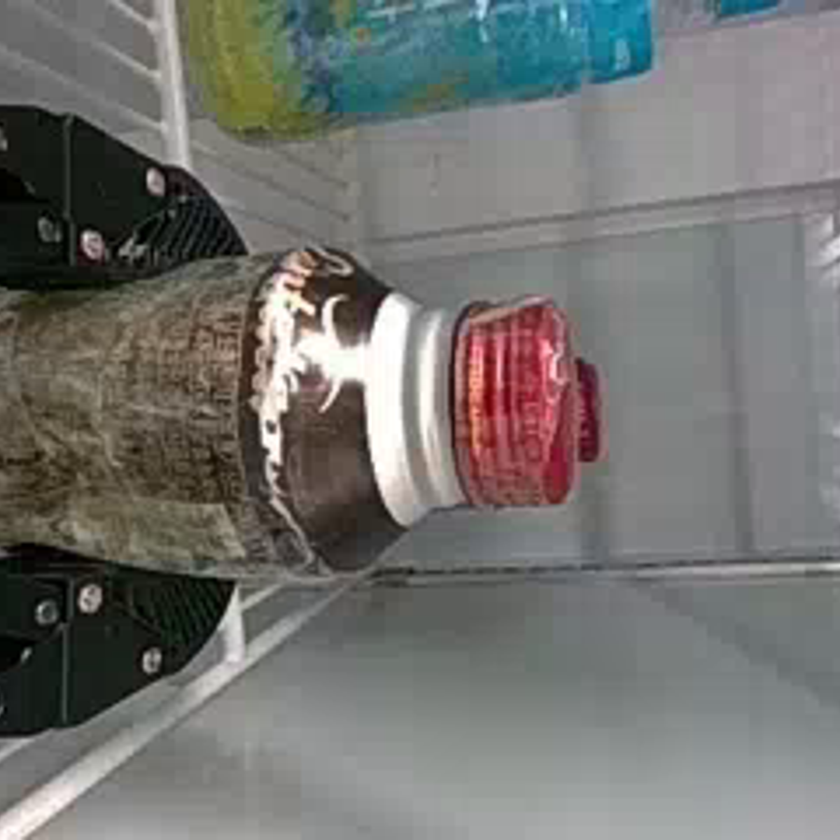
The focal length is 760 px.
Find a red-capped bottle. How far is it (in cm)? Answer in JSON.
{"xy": [218, 418], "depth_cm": 10.9}
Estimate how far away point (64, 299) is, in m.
0.128
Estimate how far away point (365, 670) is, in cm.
28.1
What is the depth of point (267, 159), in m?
0.368
